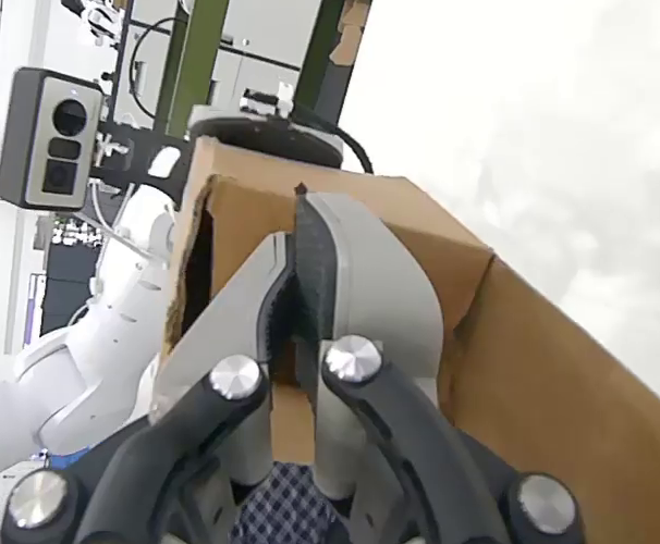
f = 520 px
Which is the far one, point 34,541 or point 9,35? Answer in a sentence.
Point 9,35 is further.
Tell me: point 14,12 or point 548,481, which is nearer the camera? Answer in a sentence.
Point 548,481 is closest.
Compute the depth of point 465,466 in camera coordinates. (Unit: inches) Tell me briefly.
Roughly 2.9 inches.
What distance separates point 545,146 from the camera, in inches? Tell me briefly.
About 13.5 inches.
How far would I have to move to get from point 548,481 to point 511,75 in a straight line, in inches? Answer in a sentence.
My estimate is 14.3 inches.
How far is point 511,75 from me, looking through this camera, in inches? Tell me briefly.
Around 14.8 inches.
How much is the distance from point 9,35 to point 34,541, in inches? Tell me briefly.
Roughly 272.9 inches in a straight line.
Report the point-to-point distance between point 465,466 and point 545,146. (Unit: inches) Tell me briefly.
roughly 12.5 inches
